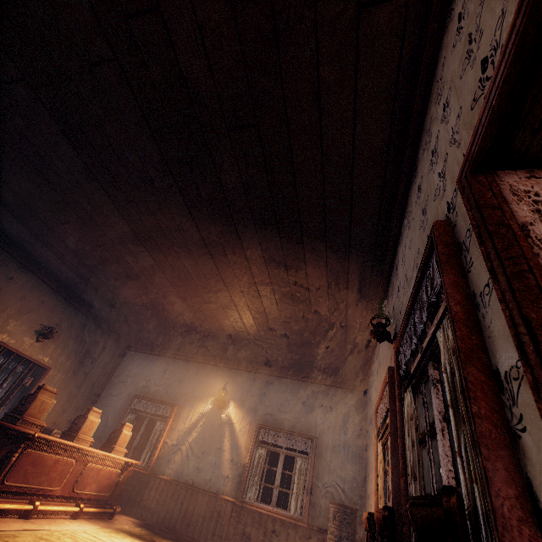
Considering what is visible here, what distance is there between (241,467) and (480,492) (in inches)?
278

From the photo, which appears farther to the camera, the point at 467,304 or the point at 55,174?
the point at 55,174

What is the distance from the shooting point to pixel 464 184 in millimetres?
1117

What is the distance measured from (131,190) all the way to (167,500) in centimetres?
700

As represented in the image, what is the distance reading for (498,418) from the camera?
88 cm

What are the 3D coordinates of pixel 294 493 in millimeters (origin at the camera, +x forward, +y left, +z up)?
(6027, -518, -4944)

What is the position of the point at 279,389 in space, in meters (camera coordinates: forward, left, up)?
(7.63, -0.25, -3.35)

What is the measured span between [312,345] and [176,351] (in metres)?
4.94

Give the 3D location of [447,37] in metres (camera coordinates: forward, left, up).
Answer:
(1.79, -1.16, 1.54)

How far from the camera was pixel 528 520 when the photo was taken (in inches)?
28.6

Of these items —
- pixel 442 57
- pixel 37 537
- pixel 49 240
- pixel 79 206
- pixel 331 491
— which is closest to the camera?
pixel 442 57

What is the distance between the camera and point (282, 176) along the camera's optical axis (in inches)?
127

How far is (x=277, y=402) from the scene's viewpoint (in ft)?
24.3

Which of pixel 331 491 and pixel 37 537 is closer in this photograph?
pixel 37 537

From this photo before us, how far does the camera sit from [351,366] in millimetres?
6645

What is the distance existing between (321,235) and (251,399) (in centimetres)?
576

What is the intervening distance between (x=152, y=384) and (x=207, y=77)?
336 inches

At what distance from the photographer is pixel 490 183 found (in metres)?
0.97

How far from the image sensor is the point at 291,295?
5012 mm

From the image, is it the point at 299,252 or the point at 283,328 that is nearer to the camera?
the point at 299,252

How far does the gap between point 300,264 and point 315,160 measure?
1.74m

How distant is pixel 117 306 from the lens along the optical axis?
24.0ft

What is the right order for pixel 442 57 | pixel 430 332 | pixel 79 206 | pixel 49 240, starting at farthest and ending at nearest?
pixel 49 240, pixel 79 206, pixel 442 57, pixel 430 332
